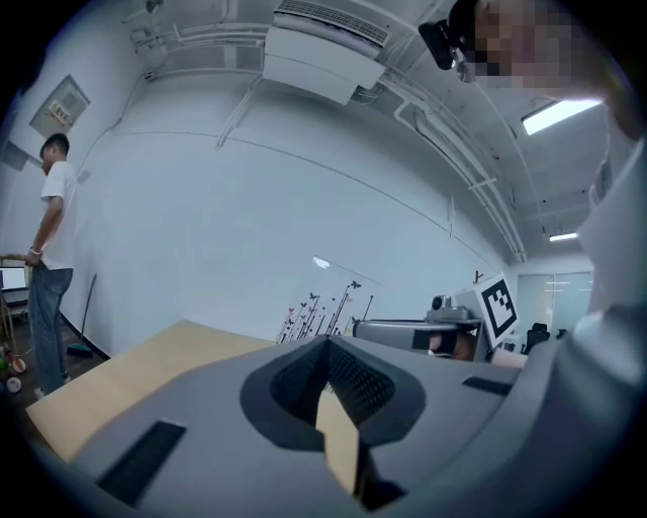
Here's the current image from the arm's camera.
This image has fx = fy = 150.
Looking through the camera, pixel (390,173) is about 129.5 cm away.
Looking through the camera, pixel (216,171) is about 85.9 cm away.
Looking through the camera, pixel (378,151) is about 127.9 cm away.
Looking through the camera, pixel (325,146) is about 111.0 cm away.
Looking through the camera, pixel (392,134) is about 138.2 cm away.
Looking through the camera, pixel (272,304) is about 92.3 cm away.
